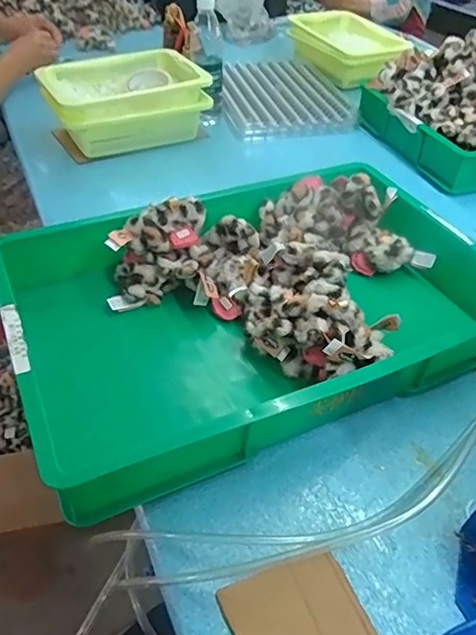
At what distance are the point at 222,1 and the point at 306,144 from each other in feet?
2.52

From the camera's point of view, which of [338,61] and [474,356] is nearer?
[474,356]

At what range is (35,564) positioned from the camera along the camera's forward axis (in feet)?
3.79

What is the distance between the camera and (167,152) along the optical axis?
1.01 m

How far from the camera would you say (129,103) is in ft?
3.01

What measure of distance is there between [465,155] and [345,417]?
0.58 metres

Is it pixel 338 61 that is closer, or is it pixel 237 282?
pixel 237 282

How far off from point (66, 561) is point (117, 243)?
866mm

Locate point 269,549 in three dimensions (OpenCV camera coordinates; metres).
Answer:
(0.027, 0.200, 0.440)

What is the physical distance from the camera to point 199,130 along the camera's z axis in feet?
3.44

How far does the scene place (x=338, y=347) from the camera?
494 millimetres

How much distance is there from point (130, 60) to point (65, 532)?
104.8 centimetres

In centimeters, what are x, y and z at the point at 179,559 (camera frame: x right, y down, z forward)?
(-4.9, 20.3, 42.9)

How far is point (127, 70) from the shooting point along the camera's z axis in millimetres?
1018

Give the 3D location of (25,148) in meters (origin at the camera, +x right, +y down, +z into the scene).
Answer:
(-0.407, -0.323, 0.995)

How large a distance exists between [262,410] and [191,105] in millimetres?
725

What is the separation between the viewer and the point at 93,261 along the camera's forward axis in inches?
26.83

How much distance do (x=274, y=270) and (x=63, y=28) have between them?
4.152ft

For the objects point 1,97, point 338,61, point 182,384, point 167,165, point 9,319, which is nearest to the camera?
point 9,319

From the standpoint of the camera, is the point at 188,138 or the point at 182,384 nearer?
the point at 182,384

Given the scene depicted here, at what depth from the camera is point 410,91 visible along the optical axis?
0.98 meters

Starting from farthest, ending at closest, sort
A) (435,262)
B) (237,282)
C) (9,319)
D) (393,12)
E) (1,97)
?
(393,12) > (1,97) > (435,262) > (237,282) > (9,319)

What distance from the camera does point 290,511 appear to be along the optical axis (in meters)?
0.47
